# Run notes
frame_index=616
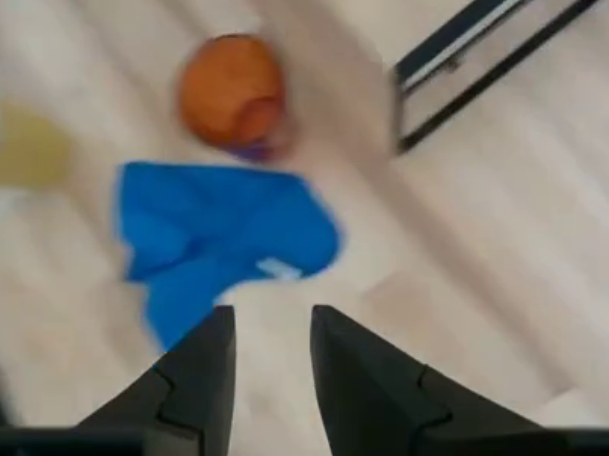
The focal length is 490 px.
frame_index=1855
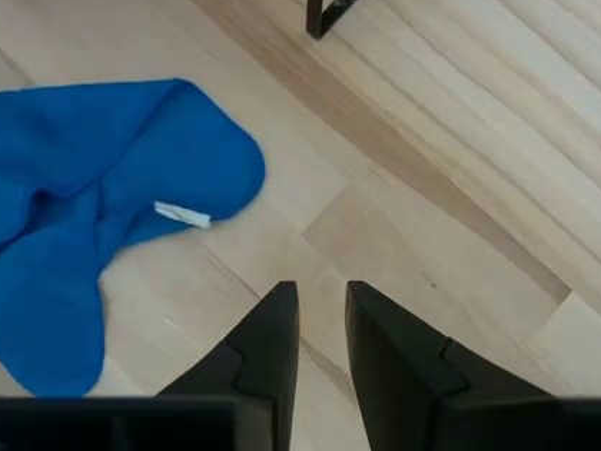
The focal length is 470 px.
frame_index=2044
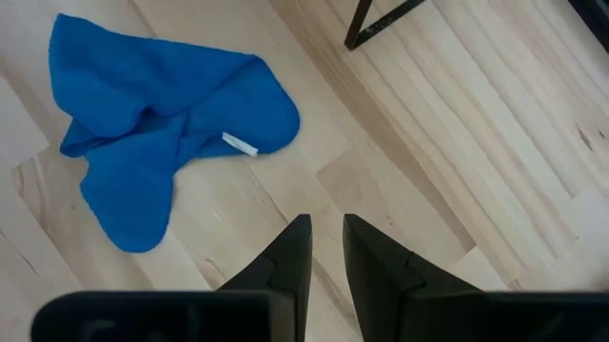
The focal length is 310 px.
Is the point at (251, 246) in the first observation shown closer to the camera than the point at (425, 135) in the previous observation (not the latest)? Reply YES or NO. NO
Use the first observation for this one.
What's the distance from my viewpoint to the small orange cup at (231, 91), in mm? 359 millimetres
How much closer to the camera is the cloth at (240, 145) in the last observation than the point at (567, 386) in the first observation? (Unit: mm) 133 millimetres
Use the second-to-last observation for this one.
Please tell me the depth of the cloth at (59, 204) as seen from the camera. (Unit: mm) 274 millimetres
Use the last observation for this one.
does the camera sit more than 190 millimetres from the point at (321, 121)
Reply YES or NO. YES
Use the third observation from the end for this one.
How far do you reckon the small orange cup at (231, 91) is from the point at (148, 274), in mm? 201 millimetres
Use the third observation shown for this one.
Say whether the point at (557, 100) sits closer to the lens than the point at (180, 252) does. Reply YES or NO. NO
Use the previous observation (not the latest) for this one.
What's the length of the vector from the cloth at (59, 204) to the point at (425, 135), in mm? 236 millimetres
